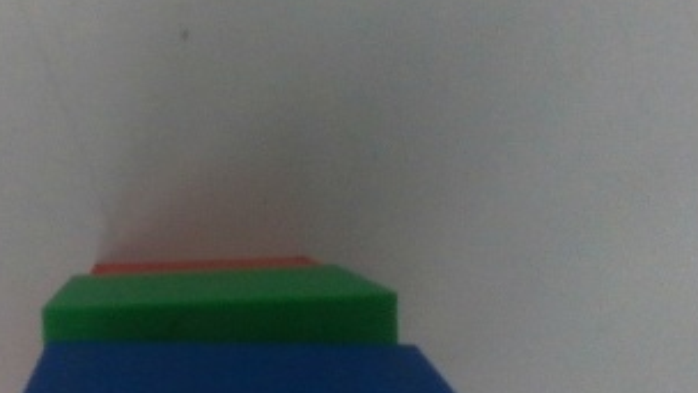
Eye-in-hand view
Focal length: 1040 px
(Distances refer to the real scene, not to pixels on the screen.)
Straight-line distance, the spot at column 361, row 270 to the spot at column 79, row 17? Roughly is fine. Approx. 9 centimeters
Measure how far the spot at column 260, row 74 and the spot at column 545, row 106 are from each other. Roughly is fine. Approx. 6 centimeters
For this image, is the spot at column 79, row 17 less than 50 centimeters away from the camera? Yes
